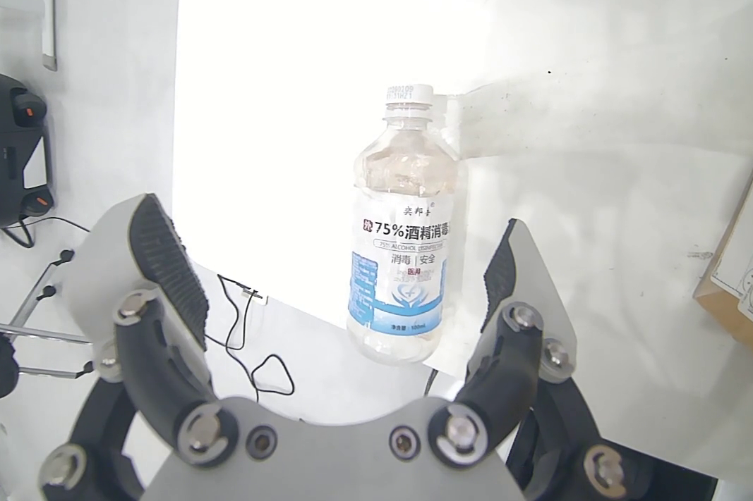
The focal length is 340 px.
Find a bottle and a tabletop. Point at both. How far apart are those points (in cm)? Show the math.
Bottle: at (401, 267), depth ~ 20.5 cm
Tabletop: at (568, 41), depth ~ 19.5 cm
Offset in the image plane ~ 16.8 cm
Depth offset = 20.5 - 19.5 = 1.0 cm
Total distance = sqrt(offset in the image plane**2 + depth offset**2) = sqrt(16.8**2 + 1.0**2) = 16.8 cm
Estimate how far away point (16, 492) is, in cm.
294.4
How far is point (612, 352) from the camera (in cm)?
21.5
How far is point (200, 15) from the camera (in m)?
0.302
